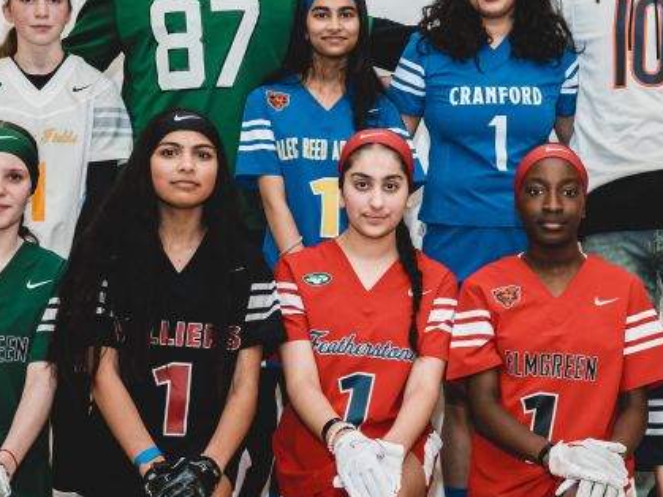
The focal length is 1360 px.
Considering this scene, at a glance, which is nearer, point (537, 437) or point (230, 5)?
point (537, 437)

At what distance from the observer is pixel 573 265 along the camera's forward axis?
3050 mm

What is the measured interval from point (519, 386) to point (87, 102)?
4.96 feet

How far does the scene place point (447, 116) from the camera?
356 cm

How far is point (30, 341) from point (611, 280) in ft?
4.34

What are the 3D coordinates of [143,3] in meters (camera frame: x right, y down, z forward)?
(-0.52, -0.69, 3.87)

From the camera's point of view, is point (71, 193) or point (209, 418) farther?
point (71, 193)

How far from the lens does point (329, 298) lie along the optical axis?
3.12 meters

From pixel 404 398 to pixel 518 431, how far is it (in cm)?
27

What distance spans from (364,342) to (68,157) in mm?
1149

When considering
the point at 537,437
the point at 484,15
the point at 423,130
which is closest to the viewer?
the point at 537,437

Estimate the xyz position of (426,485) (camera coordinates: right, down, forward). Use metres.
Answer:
(0.22, 0.55, 3.17)

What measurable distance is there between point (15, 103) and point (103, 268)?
2.87 feet

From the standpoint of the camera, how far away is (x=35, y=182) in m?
3.39

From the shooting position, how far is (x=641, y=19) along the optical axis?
141 inches

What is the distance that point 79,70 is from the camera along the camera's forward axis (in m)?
3.84

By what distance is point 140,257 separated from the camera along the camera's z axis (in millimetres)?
3111

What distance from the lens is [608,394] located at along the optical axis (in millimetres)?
2973

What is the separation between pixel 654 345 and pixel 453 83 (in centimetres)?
95

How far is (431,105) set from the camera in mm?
3579

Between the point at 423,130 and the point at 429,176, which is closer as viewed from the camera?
the point at 429,176

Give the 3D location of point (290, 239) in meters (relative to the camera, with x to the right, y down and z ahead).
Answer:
(-0.10, -0.02, 3.57)

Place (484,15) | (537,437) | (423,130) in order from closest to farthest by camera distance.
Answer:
(537,437) < (484,15) < (423,130)
